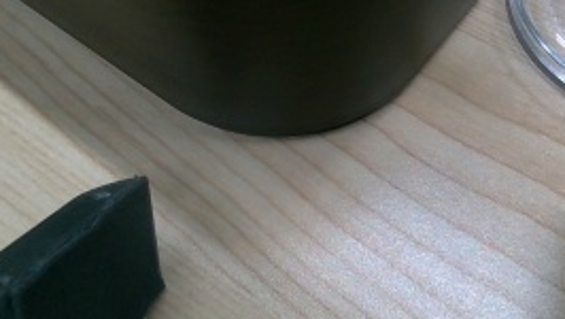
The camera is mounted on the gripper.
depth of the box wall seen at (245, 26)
7.7 cm

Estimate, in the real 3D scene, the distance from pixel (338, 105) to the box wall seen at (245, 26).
3.1 cm

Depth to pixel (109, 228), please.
7.2 cm

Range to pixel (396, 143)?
10.5 cm

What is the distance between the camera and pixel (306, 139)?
10.8 cm

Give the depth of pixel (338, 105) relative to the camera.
10.0 cm

